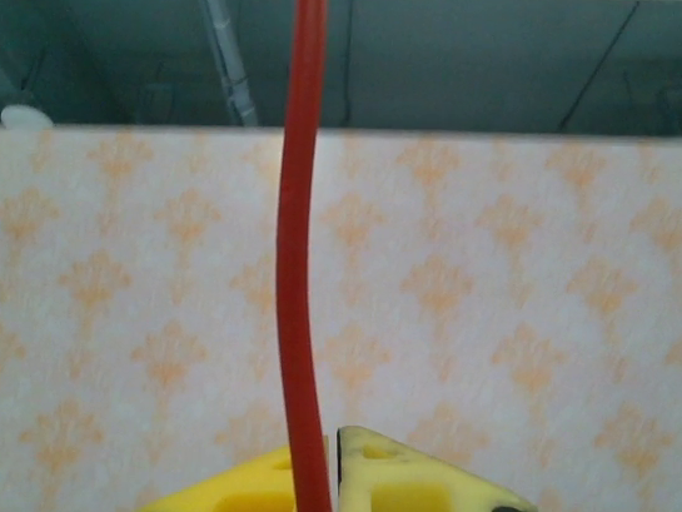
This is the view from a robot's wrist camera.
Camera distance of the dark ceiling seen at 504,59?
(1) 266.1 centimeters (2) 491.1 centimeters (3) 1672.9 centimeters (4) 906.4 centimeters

(1) 266.1 centimeters

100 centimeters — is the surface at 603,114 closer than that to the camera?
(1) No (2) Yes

(1) No

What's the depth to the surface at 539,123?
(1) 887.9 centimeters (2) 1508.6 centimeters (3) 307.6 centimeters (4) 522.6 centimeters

(3) 307.6 centimeters

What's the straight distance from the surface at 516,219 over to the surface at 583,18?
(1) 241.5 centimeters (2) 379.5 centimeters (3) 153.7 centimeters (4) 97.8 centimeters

(1) 241.5 centimeters

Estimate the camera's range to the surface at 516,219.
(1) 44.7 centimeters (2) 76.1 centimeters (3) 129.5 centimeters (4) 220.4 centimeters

(1) 44.7 centimeters

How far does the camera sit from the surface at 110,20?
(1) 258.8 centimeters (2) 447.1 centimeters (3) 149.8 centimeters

(1) 258.8 centimeters

